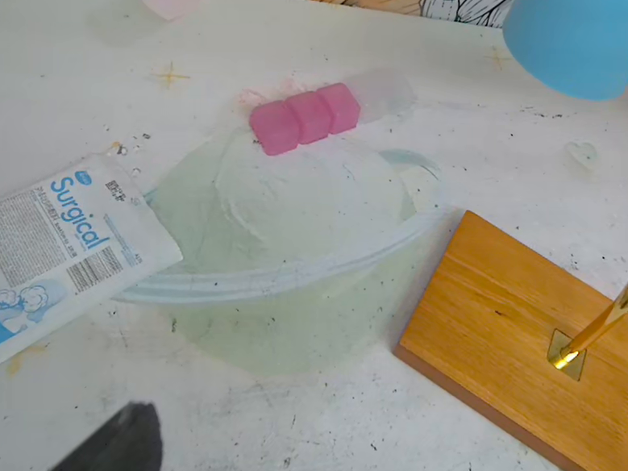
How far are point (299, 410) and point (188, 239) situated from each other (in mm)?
132

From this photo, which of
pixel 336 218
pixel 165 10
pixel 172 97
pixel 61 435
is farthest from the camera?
pixel 165 10

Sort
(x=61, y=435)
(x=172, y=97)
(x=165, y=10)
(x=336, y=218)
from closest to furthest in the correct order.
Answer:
(x=61, y=435) < (x=336, y=218) < (x=172, y=97) < (x=165, y=10)

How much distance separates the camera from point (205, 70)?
0.48 metres

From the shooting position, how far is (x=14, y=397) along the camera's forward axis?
1.158 ft

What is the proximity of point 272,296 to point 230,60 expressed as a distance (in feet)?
0.70

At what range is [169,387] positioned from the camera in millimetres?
361

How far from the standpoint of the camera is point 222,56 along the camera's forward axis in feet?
1.63

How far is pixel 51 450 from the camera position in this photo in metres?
0.34

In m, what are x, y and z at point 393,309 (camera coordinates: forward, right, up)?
(0.399, 0.059, -0.047)

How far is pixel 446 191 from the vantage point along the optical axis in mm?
453

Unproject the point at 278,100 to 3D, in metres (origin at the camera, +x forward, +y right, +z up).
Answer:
(0.479, -0.028, 0.112)

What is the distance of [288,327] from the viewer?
1.261ft

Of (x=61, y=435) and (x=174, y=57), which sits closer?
(x=61, y=435)

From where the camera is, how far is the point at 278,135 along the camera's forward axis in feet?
1.46

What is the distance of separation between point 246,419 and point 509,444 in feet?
0.54

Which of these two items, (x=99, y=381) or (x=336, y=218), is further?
(x=336, y=218)

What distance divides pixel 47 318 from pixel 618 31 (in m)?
0.35

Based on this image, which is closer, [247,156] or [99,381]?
[99,381]

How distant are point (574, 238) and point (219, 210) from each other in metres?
0.29

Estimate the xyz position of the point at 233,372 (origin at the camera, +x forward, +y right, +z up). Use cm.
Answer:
(36.8, -4.4, -7.3)

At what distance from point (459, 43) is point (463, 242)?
25.1cm

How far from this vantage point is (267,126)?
447 millimetres
